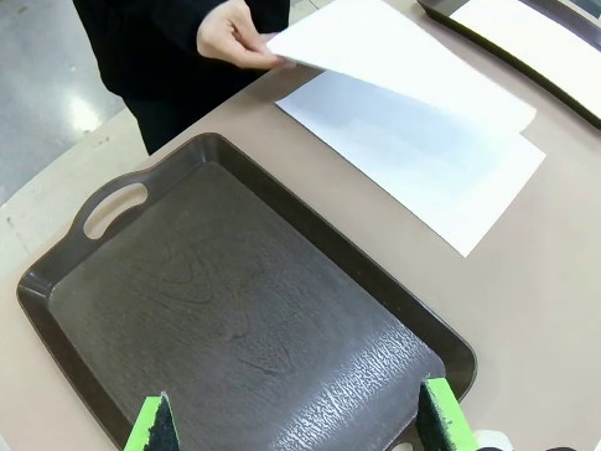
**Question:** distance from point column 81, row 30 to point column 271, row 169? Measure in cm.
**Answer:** 219.9 cm

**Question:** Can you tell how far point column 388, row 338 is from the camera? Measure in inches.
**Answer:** 15.2 in

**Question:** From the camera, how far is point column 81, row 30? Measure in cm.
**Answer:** 207.1 cm

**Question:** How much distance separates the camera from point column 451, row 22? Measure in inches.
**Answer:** 24.2 in

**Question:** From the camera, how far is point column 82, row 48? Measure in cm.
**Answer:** 198.3 cm

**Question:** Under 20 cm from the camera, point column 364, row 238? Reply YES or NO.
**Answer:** NO

